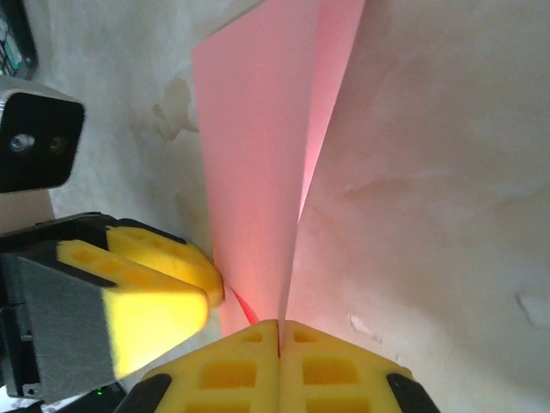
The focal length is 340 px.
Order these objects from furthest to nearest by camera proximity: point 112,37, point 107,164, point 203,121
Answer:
point 107,164, point 112,37, point 203,121

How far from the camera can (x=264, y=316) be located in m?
0.147

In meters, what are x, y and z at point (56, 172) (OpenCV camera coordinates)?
(-0.103, -0.018, 0.158)

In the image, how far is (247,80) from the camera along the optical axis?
122mm

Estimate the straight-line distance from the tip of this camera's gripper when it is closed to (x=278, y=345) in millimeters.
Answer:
19

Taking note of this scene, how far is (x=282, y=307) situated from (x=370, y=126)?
81 millimetres

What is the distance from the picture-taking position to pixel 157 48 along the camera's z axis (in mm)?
163

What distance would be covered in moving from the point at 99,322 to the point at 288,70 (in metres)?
0.107

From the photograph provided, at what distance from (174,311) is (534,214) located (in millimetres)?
116

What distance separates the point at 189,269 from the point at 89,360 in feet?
0.173

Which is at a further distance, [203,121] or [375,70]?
[203,121]

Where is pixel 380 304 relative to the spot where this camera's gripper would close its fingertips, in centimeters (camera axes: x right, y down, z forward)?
(3.2, -0.6, 1.1)

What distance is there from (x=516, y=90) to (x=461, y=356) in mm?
67

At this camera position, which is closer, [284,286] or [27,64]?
[284,286]

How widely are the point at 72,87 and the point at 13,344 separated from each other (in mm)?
214

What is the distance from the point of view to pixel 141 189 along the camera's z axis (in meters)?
0.217

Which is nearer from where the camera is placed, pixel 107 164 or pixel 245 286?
pixel 245 286

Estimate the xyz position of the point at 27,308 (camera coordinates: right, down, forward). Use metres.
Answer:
(-0.090, 0.036, 0.122)

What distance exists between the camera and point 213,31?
131 mm

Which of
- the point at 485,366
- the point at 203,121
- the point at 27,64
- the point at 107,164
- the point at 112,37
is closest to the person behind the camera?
the point at 485,366

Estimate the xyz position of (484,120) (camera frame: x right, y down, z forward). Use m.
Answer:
(0.046, -0.020, 0.073)

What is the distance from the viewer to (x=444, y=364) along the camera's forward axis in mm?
93

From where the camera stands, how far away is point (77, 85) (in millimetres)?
260

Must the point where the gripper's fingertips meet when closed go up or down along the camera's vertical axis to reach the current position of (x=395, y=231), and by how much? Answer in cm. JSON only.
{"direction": "up", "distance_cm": 2.9}

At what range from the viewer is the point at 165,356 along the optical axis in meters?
0.263

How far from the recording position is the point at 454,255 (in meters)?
0.085

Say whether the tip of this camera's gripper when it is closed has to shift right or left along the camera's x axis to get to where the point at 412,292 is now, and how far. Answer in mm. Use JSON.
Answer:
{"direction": "right", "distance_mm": 38}
